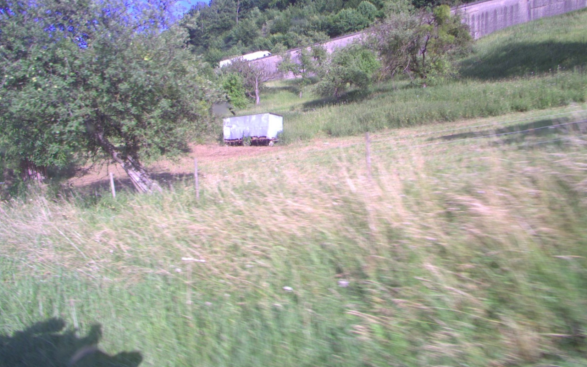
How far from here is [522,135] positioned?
39.2 feet

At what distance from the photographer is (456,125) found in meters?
20.2

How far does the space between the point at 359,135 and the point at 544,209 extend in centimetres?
2286

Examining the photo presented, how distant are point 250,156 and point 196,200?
16.3 m

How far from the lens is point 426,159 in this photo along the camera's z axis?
11761 millimetres

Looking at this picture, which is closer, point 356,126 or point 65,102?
point 65,102

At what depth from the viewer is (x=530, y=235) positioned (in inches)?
123

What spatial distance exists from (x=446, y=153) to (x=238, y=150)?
1817 centimetres

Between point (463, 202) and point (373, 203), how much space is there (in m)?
0.96

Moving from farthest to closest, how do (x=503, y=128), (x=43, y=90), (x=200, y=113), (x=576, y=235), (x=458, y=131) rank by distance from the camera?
(x=458, y=131) → (x=503, y=128) → (x=200, y=113) → (x=43, y=90) → (x=576, y=235)

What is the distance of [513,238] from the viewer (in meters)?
3.41

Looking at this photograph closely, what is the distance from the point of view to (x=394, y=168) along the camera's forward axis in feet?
36.9

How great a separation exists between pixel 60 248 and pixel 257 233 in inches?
144

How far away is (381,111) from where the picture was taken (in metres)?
26.8

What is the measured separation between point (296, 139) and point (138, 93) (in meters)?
20.5

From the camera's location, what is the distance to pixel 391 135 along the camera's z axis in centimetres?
2166

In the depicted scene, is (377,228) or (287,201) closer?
(377,228)

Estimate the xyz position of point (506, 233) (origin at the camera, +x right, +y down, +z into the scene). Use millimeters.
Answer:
(2087, 471, 3344)

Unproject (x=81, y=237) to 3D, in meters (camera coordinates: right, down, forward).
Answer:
(-3.53, 0.85, 5.93)

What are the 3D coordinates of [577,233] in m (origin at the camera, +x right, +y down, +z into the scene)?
(2.88, 0.49, 3.44)

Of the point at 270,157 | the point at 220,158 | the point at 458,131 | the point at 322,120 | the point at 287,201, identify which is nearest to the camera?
the point at 287,201

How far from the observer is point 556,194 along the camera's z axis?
13.4 feet

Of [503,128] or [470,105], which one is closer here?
[503,128]
